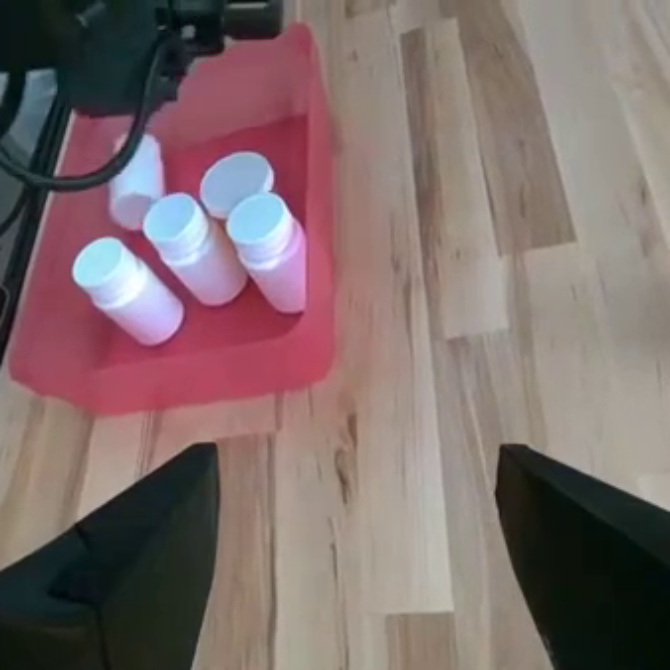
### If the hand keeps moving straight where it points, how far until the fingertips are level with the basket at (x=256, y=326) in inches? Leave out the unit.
12

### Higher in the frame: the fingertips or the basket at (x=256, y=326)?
the basket at (x=256, y=326)

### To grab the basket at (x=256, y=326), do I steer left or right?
left

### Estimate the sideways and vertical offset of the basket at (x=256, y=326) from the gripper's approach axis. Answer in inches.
left by 2, then down by 3

